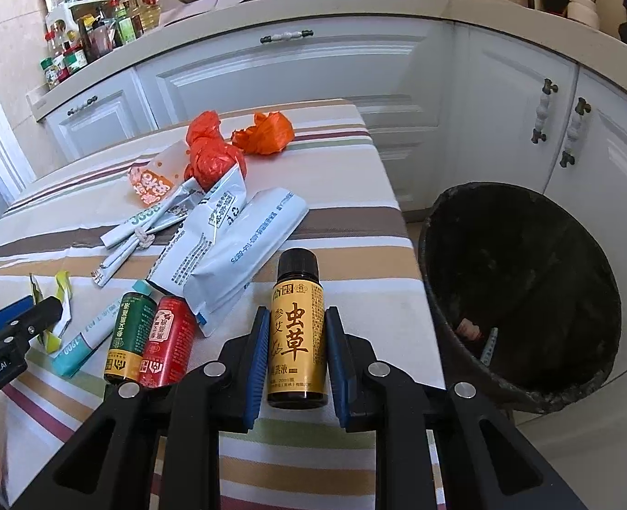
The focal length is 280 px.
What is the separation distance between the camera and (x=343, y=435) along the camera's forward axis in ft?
0.334

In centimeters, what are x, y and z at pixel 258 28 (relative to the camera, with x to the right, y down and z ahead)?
(-11.5, -50.1, 47.2)

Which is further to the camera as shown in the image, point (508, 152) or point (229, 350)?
point (508, 152)

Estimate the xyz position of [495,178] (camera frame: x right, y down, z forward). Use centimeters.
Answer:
(40.7, -16.4, 52.1)

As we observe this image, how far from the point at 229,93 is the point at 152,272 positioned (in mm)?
614

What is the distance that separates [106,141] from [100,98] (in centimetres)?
14.0

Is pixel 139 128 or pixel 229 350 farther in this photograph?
pixel 139 128

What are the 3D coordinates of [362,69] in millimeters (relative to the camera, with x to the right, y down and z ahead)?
(124, -444, 572)

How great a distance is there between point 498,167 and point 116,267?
66.8 centimetres

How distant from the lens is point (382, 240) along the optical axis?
0.559ft

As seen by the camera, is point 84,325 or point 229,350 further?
point 84,325

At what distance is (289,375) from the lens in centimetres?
9.3

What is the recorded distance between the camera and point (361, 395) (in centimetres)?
7.1

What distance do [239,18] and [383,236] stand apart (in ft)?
1.968

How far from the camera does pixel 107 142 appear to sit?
24.38 inches

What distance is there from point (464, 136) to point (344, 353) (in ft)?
2.394

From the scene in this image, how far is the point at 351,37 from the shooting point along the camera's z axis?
50.6 cm

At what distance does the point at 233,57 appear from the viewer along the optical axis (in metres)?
0.522

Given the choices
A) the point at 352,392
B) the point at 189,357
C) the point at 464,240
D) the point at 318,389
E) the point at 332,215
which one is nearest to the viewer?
the point at 352,392

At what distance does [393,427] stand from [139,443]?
0.062 meters

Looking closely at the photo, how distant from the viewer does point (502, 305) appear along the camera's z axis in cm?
34.3

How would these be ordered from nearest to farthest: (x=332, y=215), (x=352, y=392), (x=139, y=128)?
(x=352, y=392), (x=332, y=215), (x=139, y=128)

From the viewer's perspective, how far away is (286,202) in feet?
0.574
